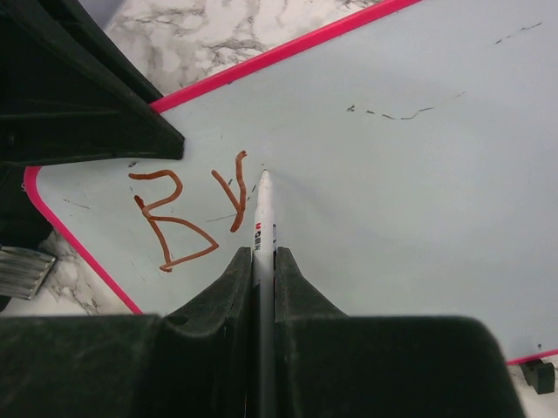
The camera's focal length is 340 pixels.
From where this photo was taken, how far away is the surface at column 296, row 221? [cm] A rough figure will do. About 20 cm
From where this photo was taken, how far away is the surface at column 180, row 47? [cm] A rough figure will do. About 52 cm
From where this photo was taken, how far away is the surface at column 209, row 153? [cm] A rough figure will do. About 18 cm
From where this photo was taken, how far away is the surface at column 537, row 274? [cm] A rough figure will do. About 24 cm
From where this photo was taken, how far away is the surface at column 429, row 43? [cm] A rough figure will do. About 16 cm
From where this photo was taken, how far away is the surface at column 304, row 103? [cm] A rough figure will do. About 17 cm
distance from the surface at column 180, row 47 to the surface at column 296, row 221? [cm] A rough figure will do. About 44 cm
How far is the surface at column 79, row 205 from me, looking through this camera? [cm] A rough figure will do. About 19 cm
